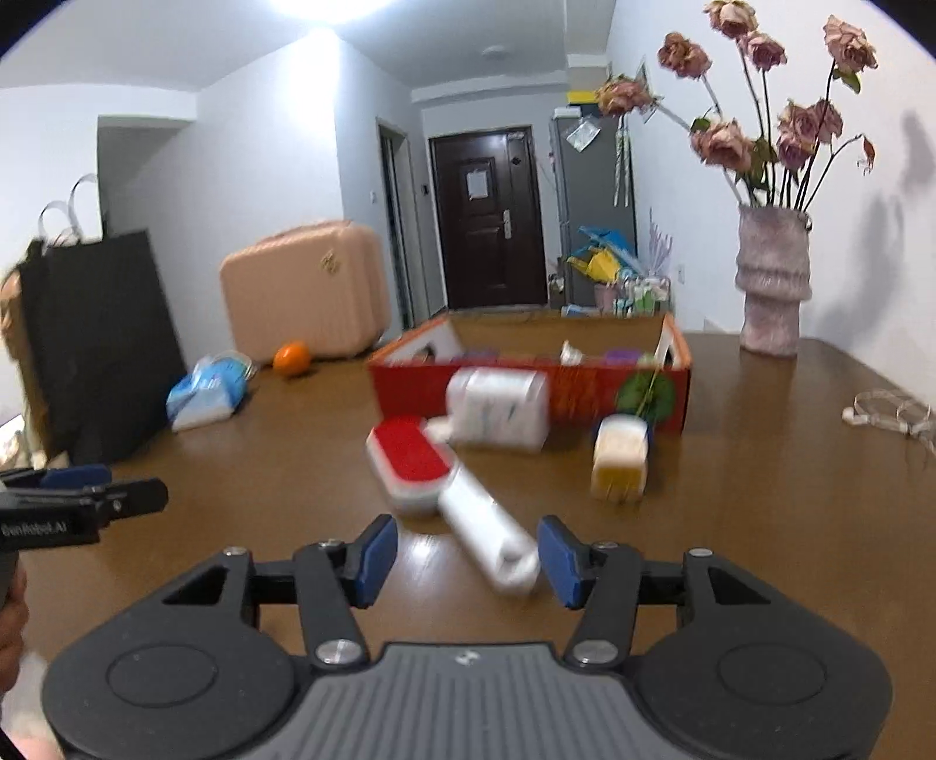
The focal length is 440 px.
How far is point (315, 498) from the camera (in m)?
0.358
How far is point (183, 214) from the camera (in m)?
2.816
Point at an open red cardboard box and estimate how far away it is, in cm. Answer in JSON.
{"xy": [409, 385], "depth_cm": 45.6}
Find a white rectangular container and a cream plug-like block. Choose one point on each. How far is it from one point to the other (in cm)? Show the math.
White rectangular container: pixel (498, 409), depth: about 37.9 cm
Cream plug-like block: pixel (619, 461), depth: about 30.3 cm
Offset across the image: about 9.3 cm
Depth offset = 37.9 - 30.3 = 7.6 cm
Total distance = sqrt(offset across the image^2 + depth offset^2) = sqrt(9.3^2 + 7.6^2) = 12.0 cm
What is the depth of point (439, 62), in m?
3.129
